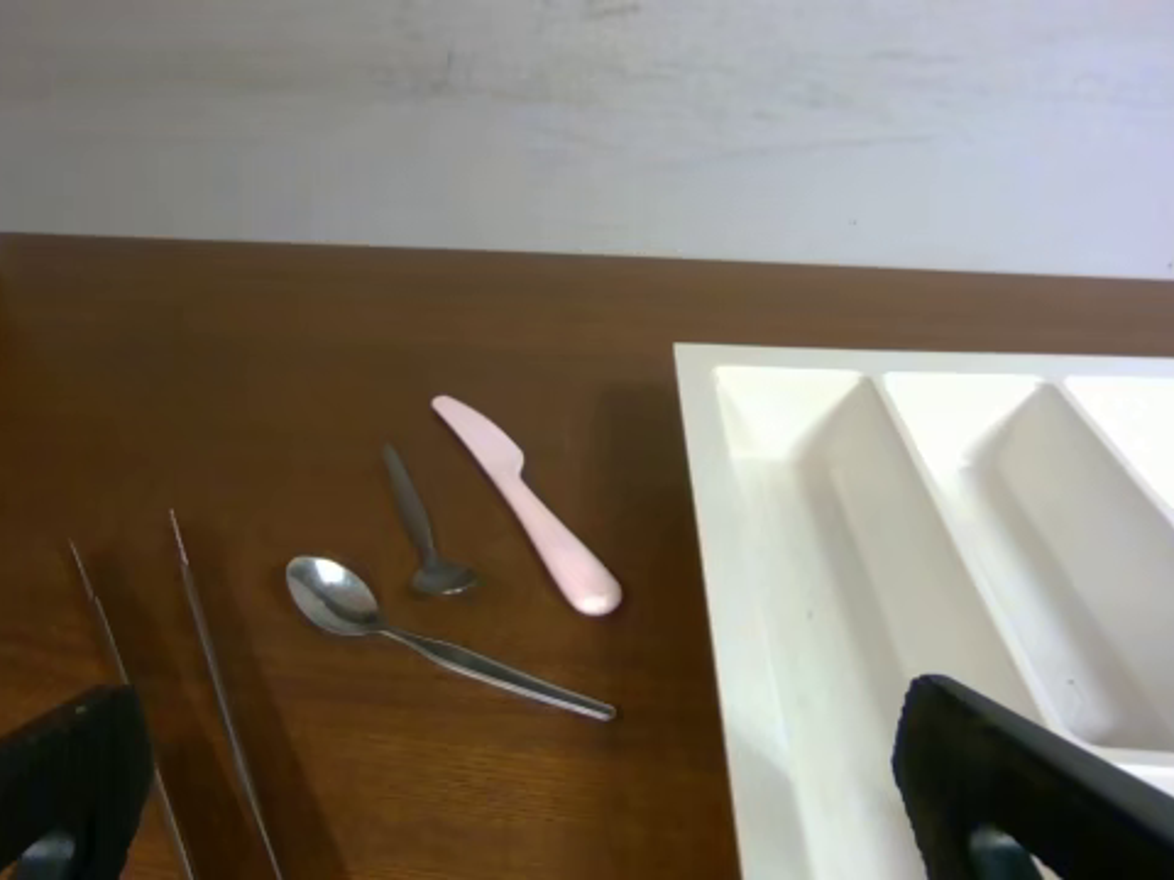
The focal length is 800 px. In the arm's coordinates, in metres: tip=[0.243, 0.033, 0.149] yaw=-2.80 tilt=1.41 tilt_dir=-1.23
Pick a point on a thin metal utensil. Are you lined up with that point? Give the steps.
Thin metal utensil: pixel (103, 627)
Going straight down, the gripper lands: below the image
Error right in the image ≈ -0.172 m
Error up in the image ≈ 0.158 m
Image right, in the arm's axes = (cos(yaw), sin(yaw)) = (cos(-2.80), sin(-2.80)) = (-0.942, -0.335)
Image up, in the arm's axes = (-sin(yaw), cos(yaw)) = (0.335, -0.942)
Move = error right × image right + error up × image up = -0.172 × (-0.942, -0.335) + 0.158 × (0.335, -0.942) = (0.215, -0.091) m
Target = tip + move = (0.243, 0.033) + (0.215, -0.091) = (0.458, -0.058) m
Distance to move = √(0.215² + (-0.091)²) = 0.233 m
Lined up (within 0.02 m)? 0.233 ≥ 0.02, so no
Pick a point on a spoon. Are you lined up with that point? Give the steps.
Spoon: pixel (333, 597)
Going straight down, the gripper lands: below the image
Error right in the image ≈ -0.081 m
Error up in the image ≈ 0.172 m
Image right, in the arm's axes = (cos(yaw), sin(yaw)) = (cos(-2.80), sin(-2.80)) = (-0.942, -0.335)
Image up, in the arm's axes = (-sin(yaw), cos(yaw)) = (0.335, -0.942)
Move = error right × image right + error up × image up = -0.081 × (-0.942, -0.335) + 0.172 × (0.335, -0.942) = (0.134, -0.135) m
Target = tip + move = (0.243, 0.033) + (0.134, -0.135) = (0.377, -0.102) m
Distance to move = √(0.134² + (-0.135)²) = 0.190 m
Lined up (within 0.02 m)? 0.190 ≥ 0.02, so no
